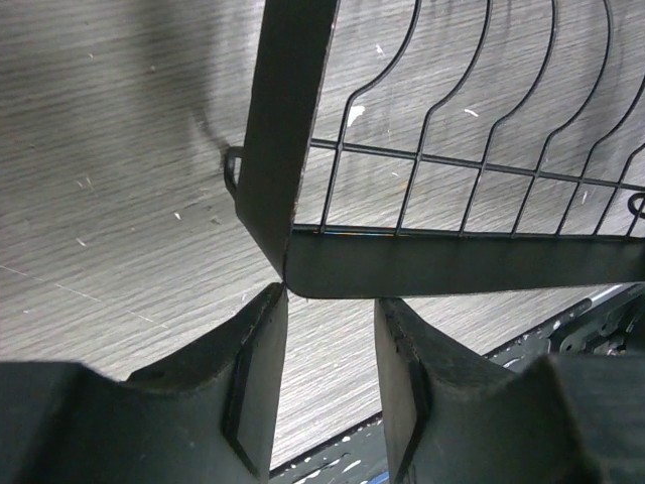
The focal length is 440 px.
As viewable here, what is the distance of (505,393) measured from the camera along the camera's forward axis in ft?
0.134

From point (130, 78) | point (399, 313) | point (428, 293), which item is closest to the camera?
point (399, 313)

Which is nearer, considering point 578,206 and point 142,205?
point 142,205

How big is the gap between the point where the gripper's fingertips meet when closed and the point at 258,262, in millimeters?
55

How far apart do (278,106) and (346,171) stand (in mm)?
70

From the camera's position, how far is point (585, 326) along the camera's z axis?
0.334m

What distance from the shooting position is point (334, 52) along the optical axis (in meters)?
0.169

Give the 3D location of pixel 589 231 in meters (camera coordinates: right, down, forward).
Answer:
(0.187, -0.007, 0.297)

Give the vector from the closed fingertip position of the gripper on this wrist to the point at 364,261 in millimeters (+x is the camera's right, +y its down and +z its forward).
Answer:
(15, -11, 31)

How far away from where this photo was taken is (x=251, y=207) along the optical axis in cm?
14.3

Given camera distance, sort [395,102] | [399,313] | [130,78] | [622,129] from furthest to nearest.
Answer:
[622,129] > [395,102] > [130,78] > [399,313]

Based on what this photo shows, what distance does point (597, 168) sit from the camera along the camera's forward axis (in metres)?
0.271

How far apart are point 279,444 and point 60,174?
185 mm

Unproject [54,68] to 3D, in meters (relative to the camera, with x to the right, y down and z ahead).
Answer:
(-0.082, -0.053, 0.135)

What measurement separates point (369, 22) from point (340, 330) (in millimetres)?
148

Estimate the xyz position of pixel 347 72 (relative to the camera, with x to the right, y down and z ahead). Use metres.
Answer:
(0.010, -0.068, 0.174)

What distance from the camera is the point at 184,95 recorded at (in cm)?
15.3

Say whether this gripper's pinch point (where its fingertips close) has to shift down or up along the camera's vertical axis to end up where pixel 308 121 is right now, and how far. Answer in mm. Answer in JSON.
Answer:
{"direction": "up", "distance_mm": 50}

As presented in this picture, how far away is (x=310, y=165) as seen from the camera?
185 millimetres

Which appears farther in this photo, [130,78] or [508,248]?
[508,248]

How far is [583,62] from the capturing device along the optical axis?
22.6cm

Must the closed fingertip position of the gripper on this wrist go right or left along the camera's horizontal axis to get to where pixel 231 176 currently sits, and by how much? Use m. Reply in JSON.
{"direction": "left", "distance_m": 0.038}

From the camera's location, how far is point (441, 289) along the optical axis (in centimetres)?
17.0

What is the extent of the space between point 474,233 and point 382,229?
0.200 feet

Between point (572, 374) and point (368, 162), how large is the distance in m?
0.169

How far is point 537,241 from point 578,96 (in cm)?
8.4

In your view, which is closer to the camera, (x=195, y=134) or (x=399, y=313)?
(x=399, y=313)
